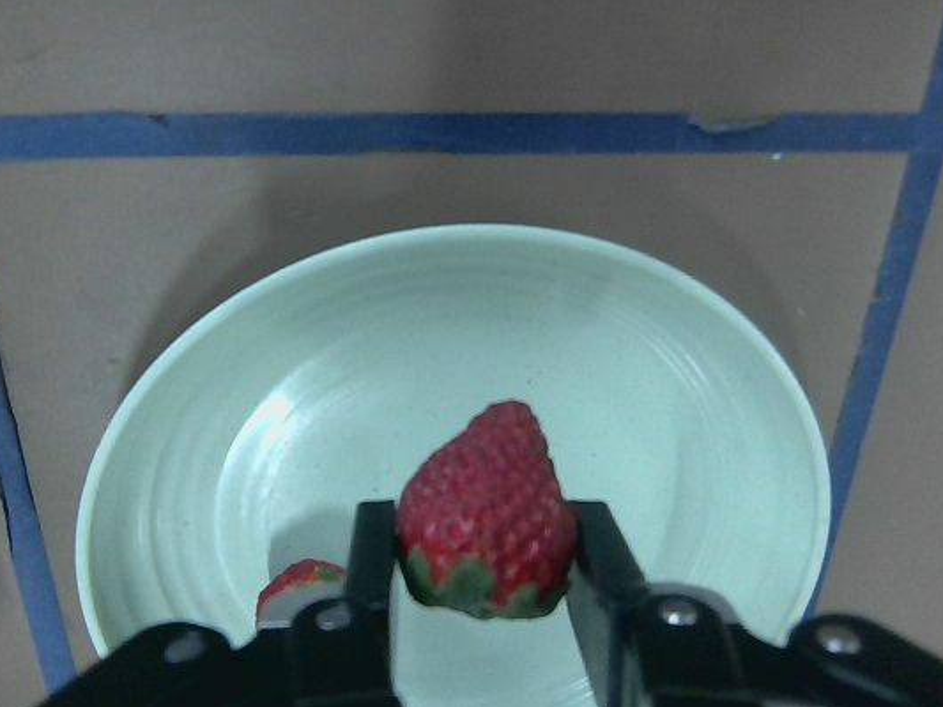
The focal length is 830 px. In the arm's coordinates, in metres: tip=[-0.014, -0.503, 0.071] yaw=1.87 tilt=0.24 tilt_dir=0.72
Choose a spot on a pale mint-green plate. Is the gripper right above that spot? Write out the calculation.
Pale mint-green plate: pixel (296, 407)
Spot straight below the gripper: (486, 547)
Error right in the picture: about -0.039 m
Error up in the picture: about 0.002 m
Picture right, in the arm's axes = (cos(yaw), sin(yaw)) = (cos(1.87), sin(1.87)) = (-0.295, 0.956)
Picture up, in the arm's axes = (-sin(yaw), cos(yaw)) = (-0.956, -0.295)
Move = error right * picture right + error up * picture up = -0.039 * (-0.295, 0.956) + 0.002 * (-0.956, -0.295) = (0.010, -0.038) m
New position = tip + move = (-0.014, -0.503) + (0.010, -0.038) = (-0.004, -0.541) m
Length of the move = sqrt(0.010^2 + (-0.038)^2) = 0.039 m
Lined up (within 0.02 m)? 0.039 >= 0.02, so no
